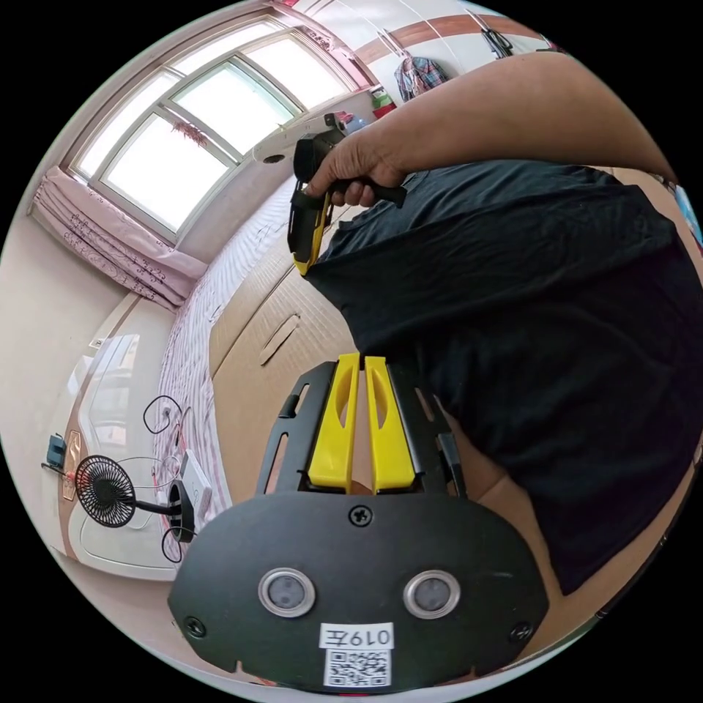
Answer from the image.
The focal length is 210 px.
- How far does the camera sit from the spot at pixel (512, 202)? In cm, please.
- 20.0 centimeters
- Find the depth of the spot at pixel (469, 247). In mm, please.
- 220 millimeters
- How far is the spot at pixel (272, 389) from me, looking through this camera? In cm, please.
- 34.2 centimeters
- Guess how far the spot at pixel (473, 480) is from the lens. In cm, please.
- 14.1 centimeters
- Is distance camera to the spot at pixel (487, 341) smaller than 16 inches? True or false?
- True
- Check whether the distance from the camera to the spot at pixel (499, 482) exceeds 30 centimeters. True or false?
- False
